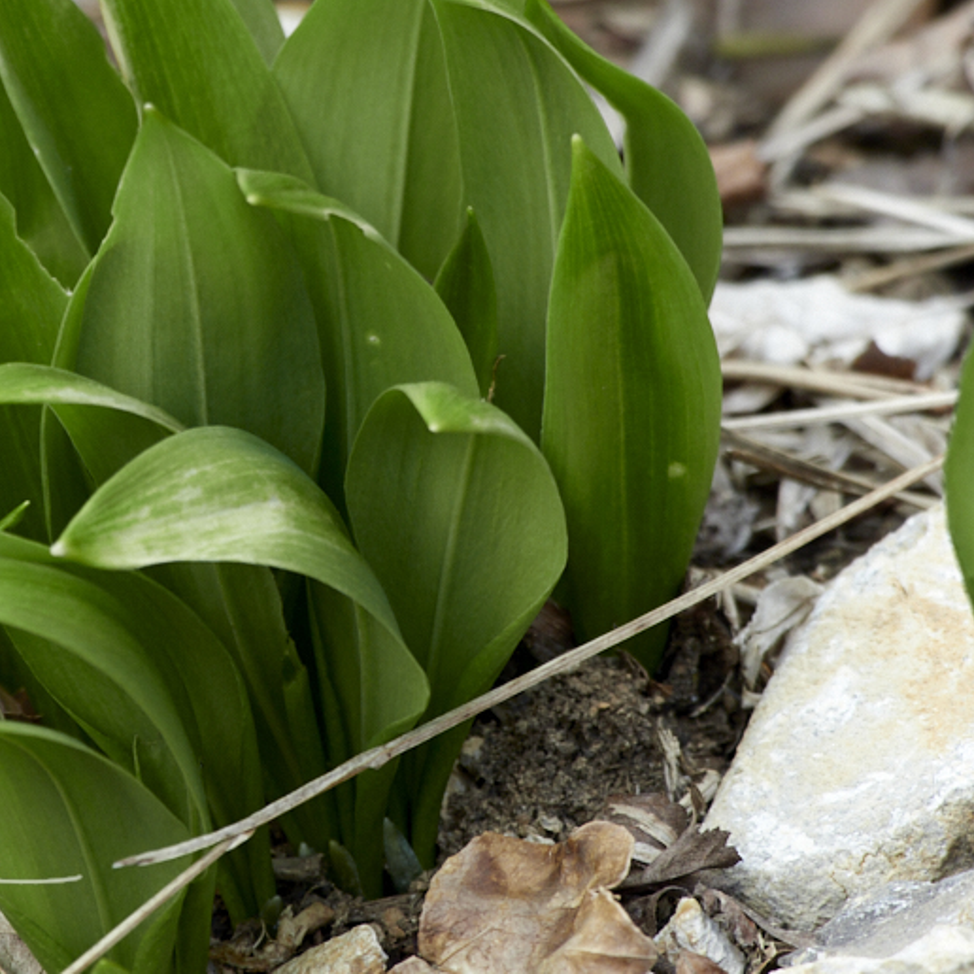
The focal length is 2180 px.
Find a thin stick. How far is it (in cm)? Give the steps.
Pixel: (533, 678)
Edge pixels: (119, 865), (940, 463)
Apparent size = sqrt((940 - 119)**2 + (865 - 463)**2) = 914 px
Physical size ~ 16.8 cm
Distance from the camera = focal length * physical size / apparent size = 2180 * 16.8 / 914 = 40.1 cm
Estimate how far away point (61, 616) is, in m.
0.364
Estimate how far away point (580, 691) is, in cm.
42.9
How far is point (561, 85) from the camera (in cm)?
39.9
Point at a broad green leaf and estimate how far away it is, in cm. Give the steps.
Pixel: (627, 406)
Edge pixels: (616, 176), (650, 671)
Apparent size = sqrt((650 - 616)**2 + (671 - 176)**2) = 496 px
Physical size ~ 9.1 cm
Distance from the camera = focal length * physical size / apparent size = 2180 * 9.1 / 496 = 40.0 cm
